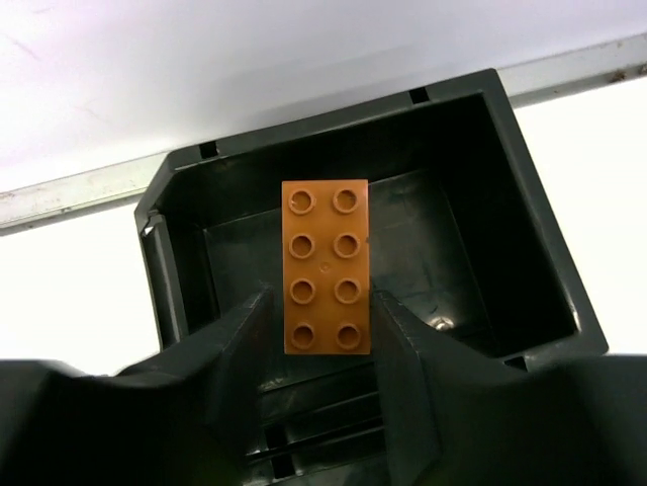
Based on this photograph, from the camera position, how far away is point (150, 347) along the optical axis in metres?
0.221

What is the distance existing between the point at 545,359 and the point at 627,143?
0.592ft

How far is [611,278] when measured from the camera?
8.80 inches

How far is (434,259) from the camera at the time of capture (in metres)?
0.225

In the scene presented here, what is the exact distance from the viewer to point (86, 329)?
0.224 meters

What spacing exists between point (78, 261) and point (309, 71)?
0.173 metres

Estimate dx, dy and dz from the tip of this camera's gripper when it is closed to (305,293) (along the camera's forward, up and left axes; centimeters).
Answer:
(-0.7, 0.2, 0.5)

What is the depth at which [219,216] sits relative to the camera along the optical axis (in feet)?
0.723

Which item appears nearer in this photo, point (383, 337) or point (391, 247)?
point (383, 337)

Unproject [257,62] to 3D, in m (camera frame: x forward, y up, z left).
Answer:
(0.196, 0.088, 0.031)

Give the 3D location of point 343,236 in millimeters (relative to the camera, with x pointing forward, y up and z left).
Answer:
(141, 2, -8)

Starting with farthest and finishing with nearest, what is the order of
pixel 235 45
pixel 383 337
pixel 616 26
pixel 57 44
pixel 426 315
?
pixel 616 26 → pixel 426 315 → pixel 235 45 → pixel 57 44 → pixel 383 337

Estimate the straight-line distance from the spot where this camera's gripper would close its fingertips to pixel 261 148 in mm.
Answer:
64

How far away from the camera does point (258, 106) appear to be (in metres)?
0.234

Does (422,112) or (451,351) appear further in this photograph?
(422,112)

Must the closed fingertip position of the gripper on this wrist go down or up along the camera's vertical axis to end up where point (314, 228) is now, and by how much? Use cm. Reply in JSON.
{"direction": "up", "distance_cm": 2.5}

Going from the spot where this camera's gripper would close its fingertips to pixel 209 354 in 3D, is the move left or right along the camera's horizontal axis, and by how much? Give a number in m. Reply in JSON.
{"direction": "left", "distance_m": 0.023}

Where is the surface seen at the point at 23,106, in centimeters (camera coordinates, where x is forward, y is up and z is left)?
(18.0, 6.1, 13.5)

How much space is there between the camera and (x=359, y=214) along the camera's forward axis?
0.143 meters

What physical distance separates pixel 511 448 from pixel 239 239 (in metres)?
0.198

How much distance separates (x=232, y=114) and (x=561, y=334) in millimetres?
200

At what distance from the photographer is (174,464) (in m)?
0.064

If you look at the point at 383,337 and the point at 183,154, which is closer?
the point at 383,337

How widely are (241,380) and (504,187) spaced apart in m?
0.128

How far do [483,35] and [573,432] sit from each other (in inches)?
9.51

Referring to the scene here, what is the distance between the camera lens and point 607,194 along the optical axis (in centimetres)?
23.4

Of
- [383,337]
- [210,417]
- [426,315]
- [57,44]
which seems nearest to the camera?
[210,417]
